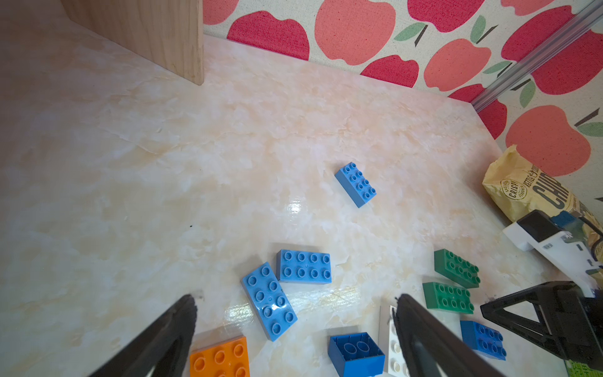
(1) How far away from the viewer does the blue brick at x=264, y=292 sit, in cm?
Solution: 22.1
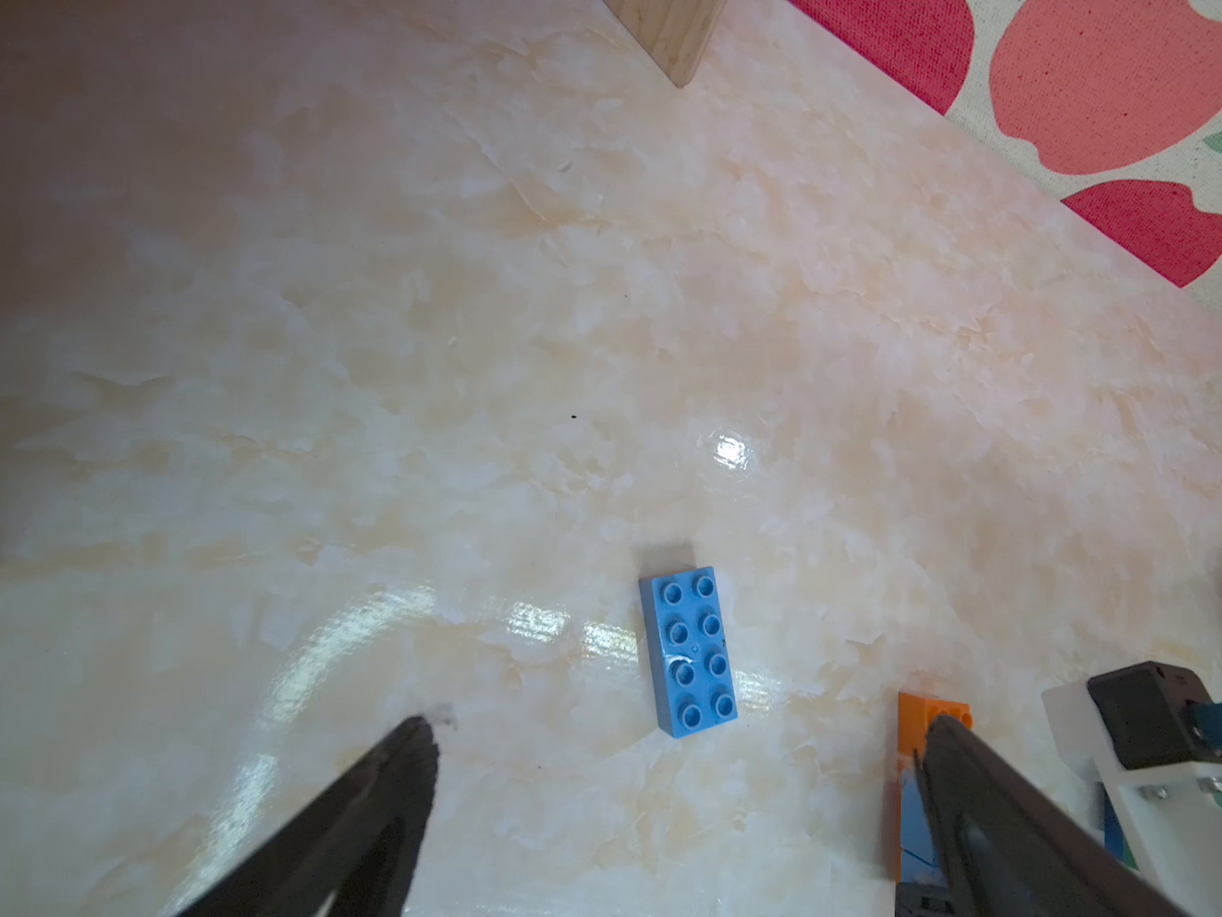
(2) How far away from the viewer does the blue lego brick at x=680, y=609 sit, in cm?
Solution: 23.0
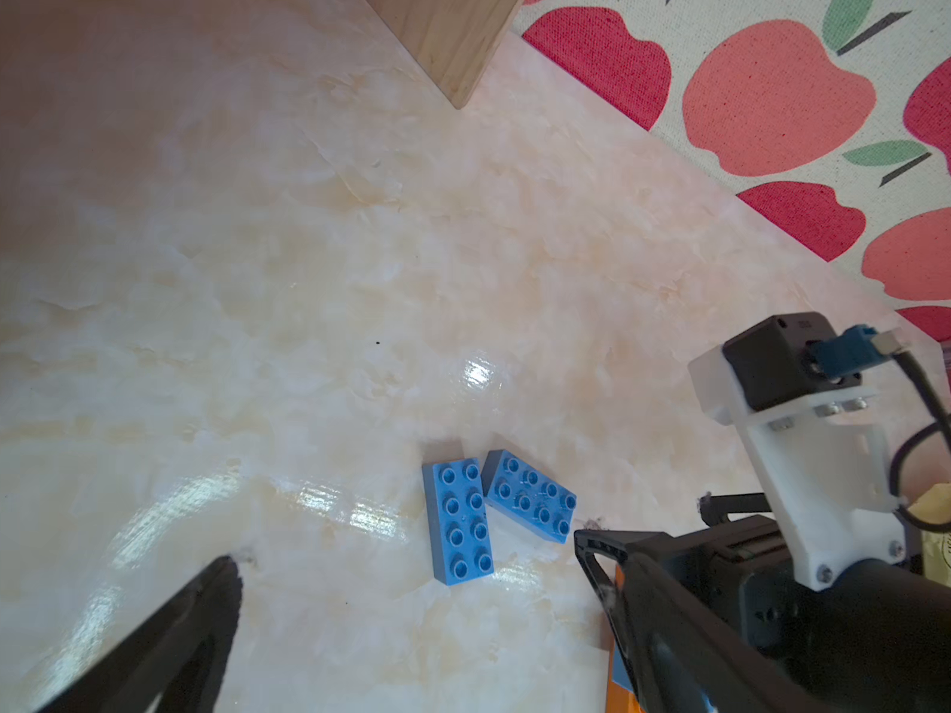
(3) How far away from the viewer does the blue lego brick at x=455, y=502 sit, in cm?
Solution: 24.2
